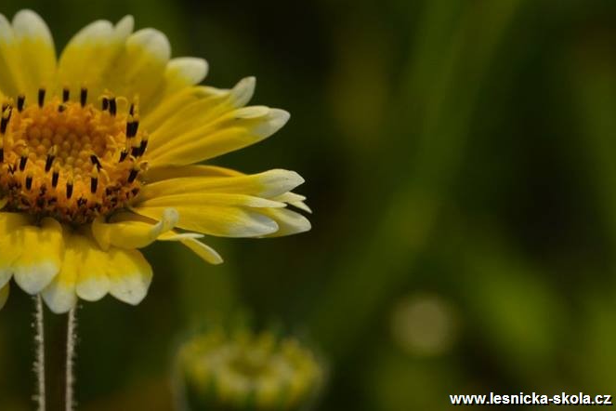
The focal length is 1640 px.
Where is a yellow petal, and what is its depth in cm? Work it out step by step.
Position in the image: (224, 183)
Endpoints: (142, 189), (302, 181)
Size in the image = √((302 - 142)² + (189 - 181)²) = 160 px
Real size ≈ 1.3 cm
Distance from the camera = focal length · real size / size in the image = 1640 · 1.3 / 160 = 13.3 cm
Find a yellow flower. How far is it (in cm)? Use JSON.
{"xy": [48, 160], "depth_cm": 14.1}
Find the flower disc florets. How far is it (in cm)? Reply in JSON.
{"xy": [67, 154], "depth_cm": 14.8}
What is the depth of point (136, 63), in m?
0.150
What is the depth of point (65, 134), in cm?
15.0
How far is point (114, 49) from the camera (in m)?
0.149
